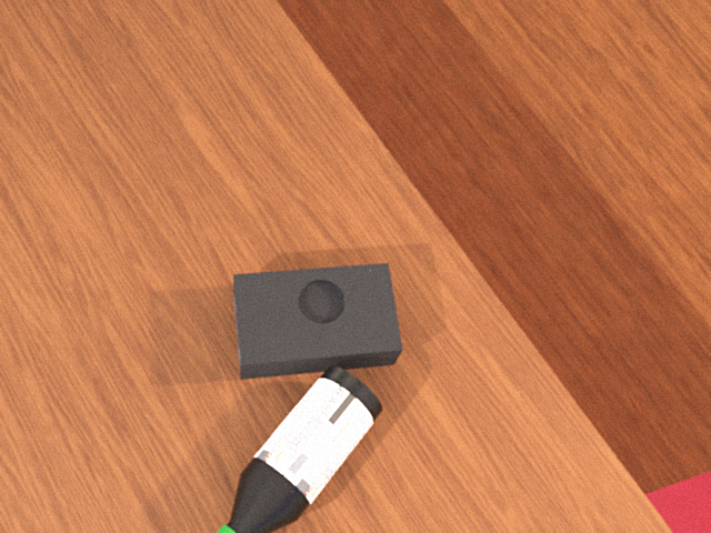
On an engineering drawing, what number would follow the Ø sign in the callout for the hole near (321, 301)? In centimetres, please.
4
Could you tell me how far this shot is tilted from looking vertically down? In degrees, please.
25
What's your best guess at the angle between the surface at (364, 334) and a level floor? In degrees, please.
0
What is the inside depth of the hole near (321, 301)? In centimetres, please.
1
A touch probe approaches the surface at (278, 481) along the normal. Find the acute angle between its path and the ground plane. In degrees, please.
90
